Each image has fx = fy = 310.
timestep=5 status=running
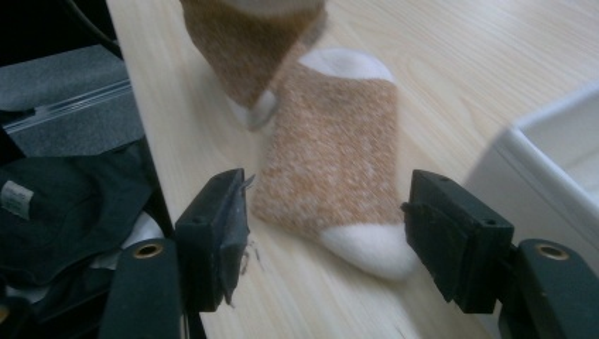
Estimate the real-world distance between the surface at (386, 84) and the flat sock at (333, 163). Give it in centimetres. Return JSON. {"result_cm": 8.8}
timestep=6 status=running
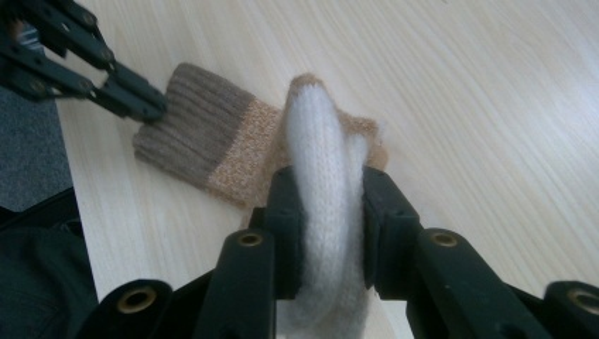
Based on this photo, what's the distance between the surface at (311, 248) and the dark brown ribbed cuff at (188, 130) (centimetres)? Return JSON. {"result_cm": 18.6}
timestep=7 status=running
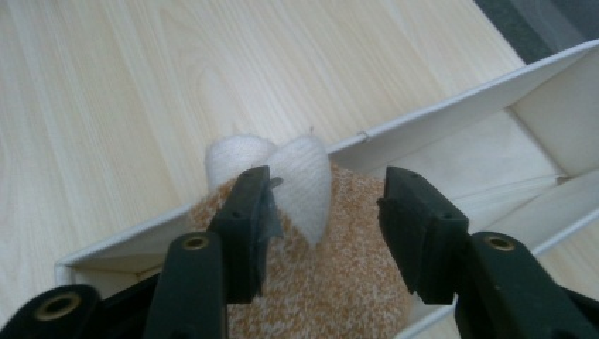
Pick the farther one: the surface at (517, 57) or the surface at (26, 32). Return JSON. {"result": "surface at (517, 57)"}
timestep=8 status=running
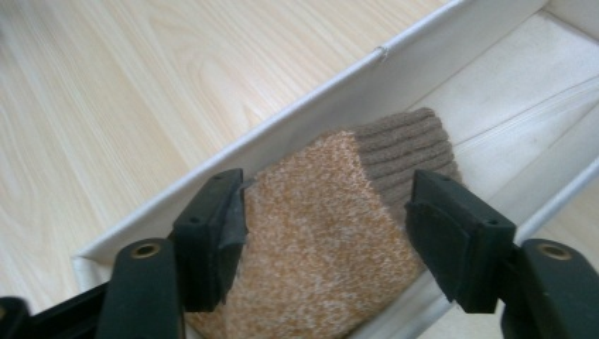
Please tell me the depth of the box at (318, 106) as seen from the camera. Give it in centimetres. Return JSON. {"result_cm": 15.9}
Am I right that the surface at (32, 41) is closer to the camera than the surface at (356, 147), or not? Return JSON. {"result": false}
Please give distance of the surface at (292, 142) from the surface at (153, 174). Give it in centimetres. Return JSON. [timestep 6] {"result_cm": 20.2}
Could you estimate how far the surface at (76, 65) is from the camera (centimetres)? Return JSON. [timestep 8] {"result_cm": 30.8}
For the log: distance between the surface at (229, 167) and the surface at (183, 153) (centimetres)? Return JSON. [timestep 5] {"result_cm": 4.2}
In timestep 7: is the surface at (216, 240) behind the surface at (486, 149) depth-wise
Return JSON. {"result": false}
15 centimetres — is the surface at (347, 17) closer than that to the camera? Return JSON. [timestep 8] {"result": false}
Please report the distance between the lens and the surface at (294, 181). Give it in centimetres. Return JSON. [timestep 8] {"result_cm": 16.3}
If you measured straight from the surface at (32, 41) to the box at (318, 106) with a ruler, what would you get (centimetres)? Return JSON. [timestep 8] {"result_cm": 35.5}
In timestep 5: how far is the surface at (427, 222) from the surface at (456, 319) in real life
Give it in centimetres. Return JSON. {"result_cm": 11.8}
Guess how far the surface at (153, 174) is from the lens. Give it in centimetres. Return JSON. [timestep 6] {"result_cm": 25.7}
